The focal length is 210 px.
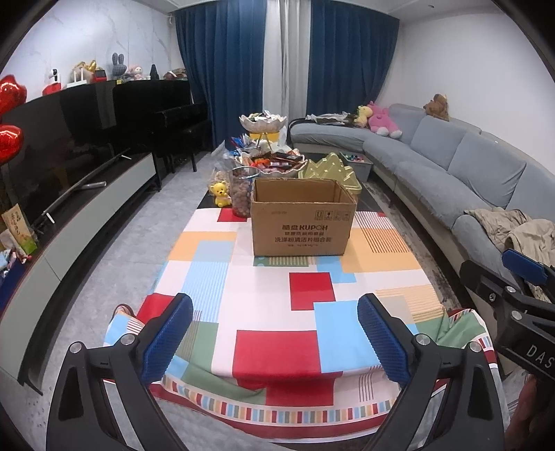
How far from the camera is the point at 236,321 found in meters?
0.384

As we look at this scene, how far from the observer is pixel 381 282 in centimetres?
45.9

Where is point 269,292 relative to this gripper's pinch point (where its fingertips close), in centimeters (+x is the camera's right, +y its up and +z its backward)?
(-1.2, -8.6, -31.2)

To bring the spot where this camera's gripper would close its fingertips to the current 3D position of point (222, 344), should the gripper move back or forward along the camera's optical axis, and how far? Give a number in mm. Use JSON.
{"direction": "forward", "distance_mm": 212}

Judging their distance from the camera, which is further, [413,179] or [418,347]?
[413,179]

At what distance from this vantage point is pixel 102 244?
1116mm

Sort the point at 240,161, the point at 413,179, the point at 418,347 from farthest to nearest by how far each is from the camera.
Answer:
1. the point at 413,179
2. the point at 240,161
3. the point at 418,347

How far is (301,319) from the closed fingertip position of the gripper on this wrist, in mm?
294

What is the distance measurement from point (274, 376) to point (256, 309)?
0.143 metres

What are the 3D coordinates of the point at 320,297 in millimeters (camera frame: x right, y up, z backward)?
(96, -131, -431)

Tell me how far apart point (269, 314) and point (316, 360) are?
0.131 meters

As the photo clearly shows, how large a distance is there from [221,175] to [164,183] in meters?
1.543

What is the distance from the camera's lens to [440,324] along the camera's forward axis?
345 millimetres

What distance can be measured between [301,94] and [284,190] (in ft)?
8.208

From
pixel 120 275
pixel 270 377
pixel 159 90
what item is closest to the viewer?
pixel 270 377

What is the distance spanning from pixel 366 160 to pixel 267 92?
4.999ft

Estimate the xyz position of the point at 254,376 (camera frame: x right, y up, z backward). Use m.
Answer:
(-0.036, -0.240, -0.305)

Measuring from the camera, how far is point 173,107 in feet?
6.631

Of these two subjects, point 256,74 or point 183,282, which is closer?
point 183,282

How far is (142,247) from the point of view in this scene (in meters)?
1.149

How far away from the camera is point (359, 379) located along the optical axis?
13.18 inches

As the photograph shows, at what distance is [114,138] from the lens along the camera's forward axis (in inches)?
51.09

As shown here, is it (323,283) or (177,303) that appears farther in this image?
(323,283)

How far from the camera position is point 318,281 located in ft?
1.536

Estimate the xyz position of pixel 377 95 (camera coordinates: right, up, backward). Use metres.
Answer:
(1.433, 1.960, -2.248)

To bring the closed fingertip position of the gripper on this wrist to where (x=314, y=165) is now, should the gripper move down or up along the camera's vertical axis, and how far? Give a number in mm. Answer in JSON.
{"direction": "up", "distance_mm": 256}

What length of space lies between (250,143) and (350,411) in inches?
48.22
